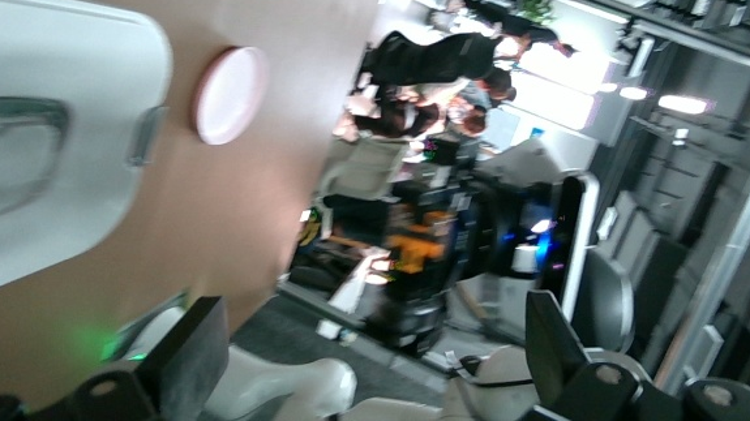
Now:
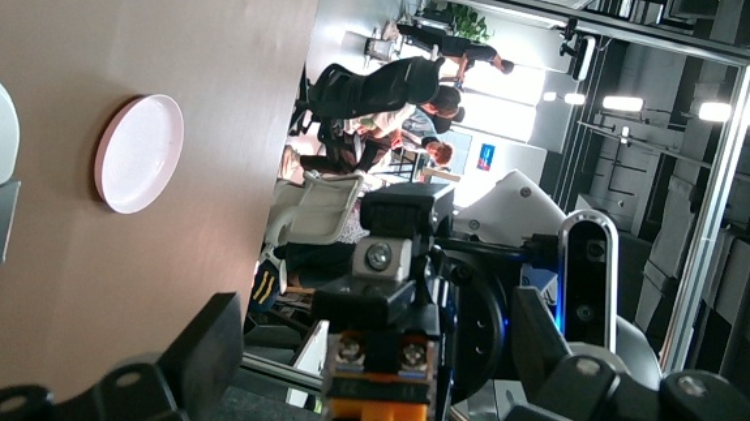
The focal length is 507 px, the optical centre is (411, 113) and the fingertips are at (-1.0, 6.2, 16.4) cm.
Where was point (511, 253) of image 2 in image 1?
[517, 191]
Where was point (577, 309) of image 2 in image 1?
[558, 235]
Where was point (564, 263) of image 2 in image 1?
[554, 204]
